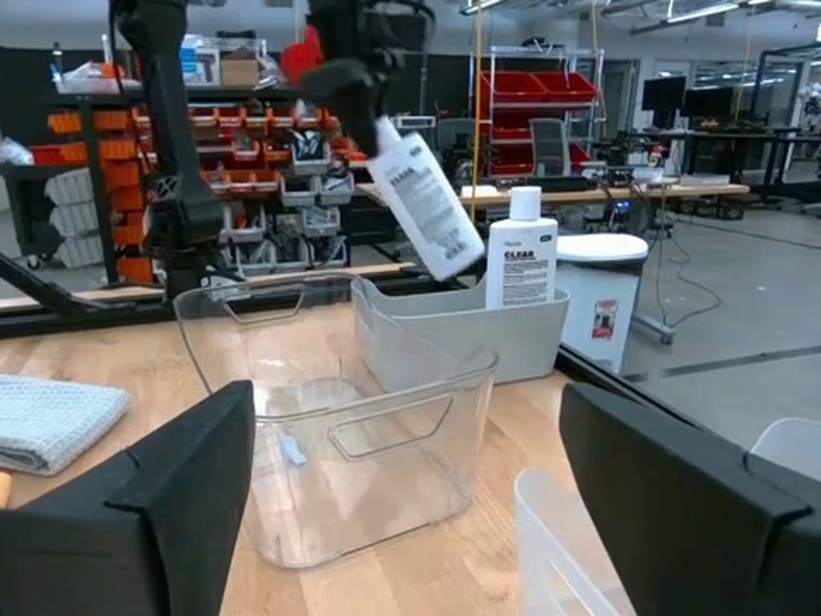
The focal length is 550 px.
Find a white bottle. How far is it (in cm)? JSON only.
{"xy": [522, 255], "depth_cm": 51.9}
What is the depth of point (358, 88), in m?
0.487
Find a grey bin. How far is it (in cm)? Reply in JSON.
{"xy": [447, 317], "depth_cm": 50.1}
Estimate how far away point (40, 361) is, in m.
0.622
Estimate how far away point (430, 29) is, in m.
0.526
